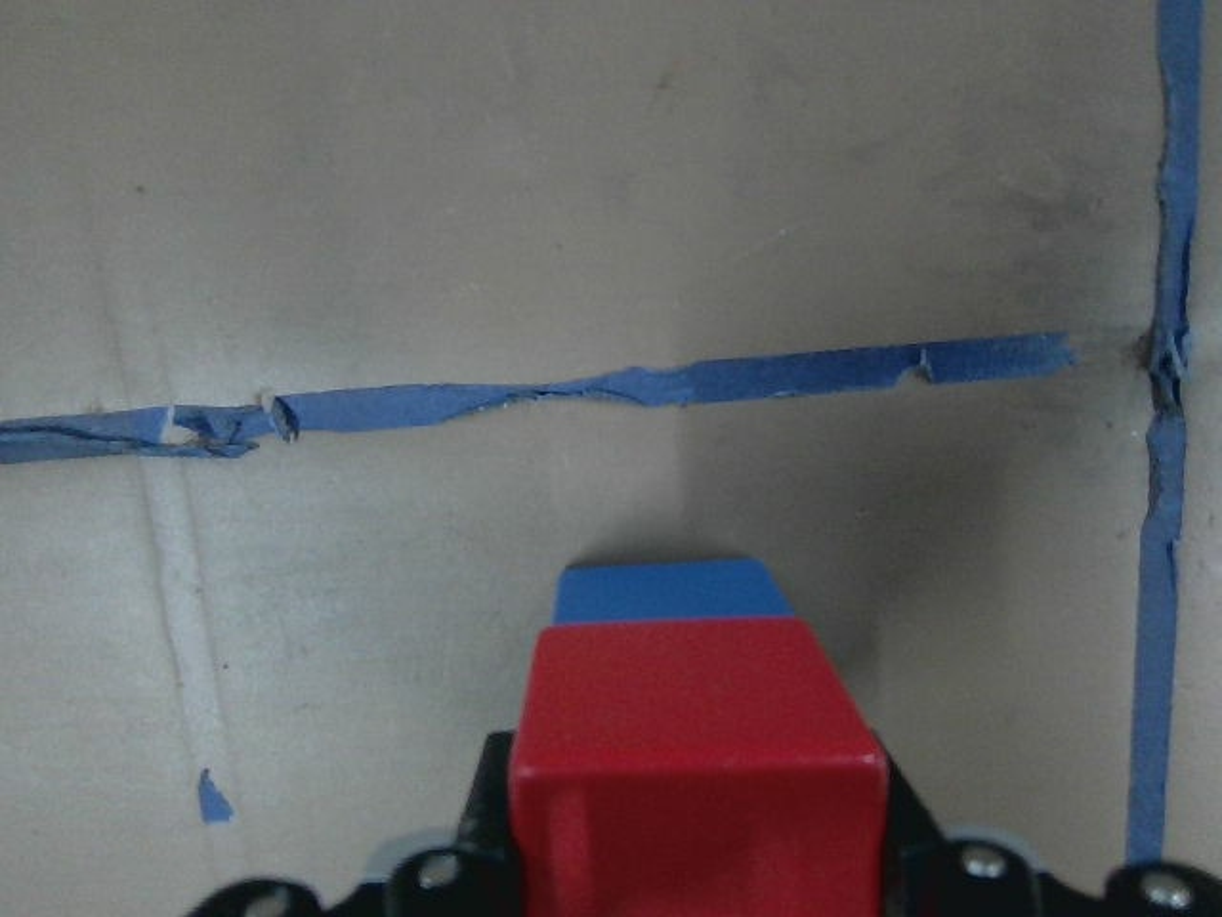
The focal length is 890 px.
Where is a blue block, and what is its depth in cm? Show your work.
Location: (667, 595)
Opposite edges: (557, 595), (778, 587)
Size in pixels = √((778 − 557)² + (595 − 587)²) = 221 px
True size ≈ 4.9 cm
Distance = focal length × true size ÷ size in pixels = 890 × 4.9 ÷ 221 = 19.7 cm
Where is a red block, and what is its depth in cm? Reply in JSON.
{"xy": [695, 765], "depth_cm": 11.6}
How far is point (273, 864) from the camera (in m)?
0.232
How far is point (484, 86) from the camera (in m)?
0.194
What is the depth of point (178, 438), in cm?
20.9
